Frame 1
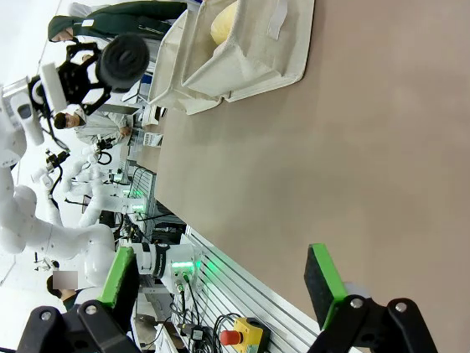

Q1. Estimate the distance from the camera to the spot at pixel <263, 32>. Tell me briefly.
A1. 40.6 centimeters.

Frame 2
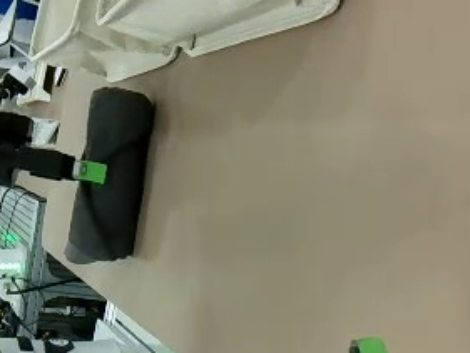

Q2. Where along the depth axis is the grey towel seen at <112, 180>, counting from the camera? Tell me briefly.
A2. Close to 70.2 centimeters.

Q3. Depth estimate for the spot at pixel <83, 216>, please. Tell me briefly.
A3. Approximately 70.6 centimeters.

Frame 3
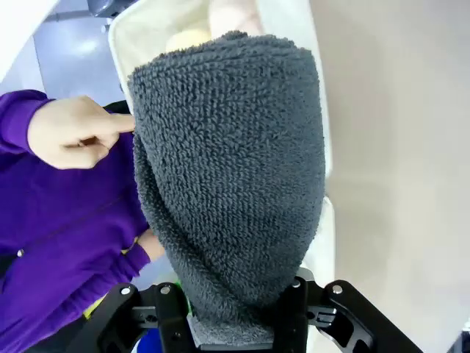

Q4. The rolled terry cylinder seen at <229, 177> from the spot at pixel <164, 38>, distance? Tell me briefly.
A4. About 35.2 centimeters.

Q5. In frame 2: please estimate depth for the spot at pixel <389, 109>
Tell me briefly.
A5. The spot at pixel <389, 109> sits about 39.1 centimeters away.

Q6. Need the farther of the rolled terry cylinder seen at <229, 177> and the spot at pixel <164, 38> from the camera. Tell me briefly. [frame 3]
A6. The spot at pixel <164, 38> is further.

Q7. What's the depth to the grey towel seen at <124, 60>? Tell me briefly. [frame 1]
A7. Looks like 41.2 centimeters.

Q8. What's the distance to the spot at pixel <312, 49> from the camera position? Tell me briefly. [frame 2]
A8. 47.9 centimeters from the camera.

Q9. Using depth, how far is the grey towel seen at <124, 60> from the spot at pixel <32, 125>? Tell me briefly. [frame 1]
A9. Straight line: 17.9 centimeters.

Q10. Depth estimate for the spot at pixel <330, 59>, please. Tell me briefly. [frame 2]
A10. Around 45.4 centimeters.

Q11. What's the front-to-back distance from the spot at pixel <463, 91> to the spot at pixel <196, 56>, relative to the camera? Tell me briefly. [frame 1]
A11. About 41.9 centimeters.

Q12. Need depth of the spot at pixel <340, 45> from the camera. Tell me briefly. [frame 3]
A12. About 27.9 centimeters.

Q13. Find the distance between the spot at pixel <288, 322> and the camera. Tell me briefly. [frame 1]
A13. It's roughly 59.4 centimeters from the lens.

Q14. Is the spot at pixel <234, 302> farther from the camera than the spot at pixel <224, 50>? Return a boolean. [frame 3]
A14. true

